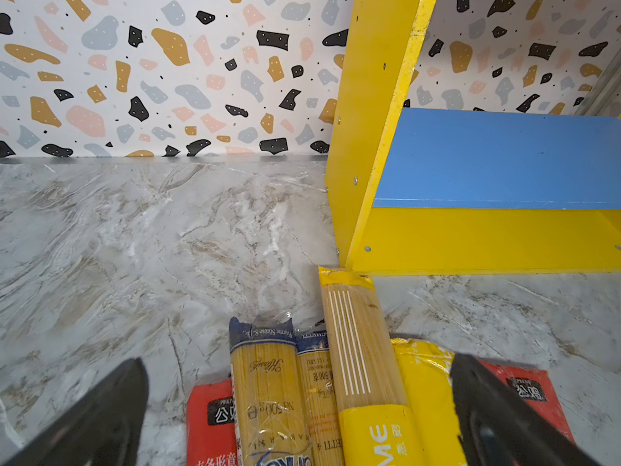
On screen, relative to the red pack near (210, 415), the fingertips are higher.
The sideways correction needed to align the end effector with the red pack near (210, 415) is 8.3 cm to the left.
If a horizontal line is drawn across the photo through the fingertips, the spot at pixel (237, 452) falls below it.
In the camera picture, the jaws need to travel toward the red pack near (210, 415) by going down.
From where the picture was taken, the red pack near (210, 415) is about 30.1 cm away.
